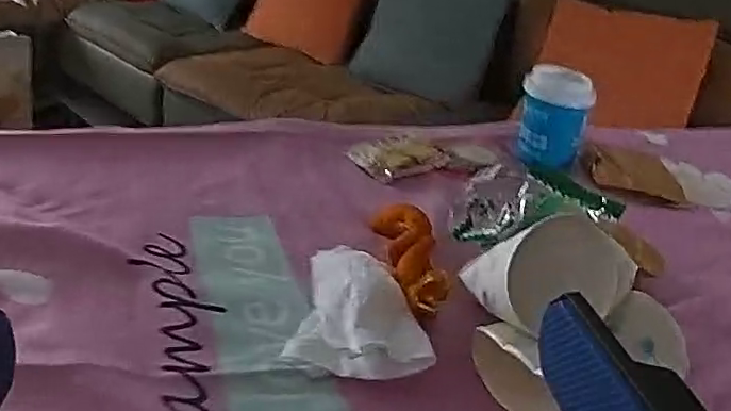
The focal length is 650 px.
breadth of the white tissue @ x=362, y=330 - 2.1 inches
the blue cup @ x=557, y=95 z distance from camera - 17.6 inches
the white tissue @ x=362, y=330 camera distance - 10.1 inches
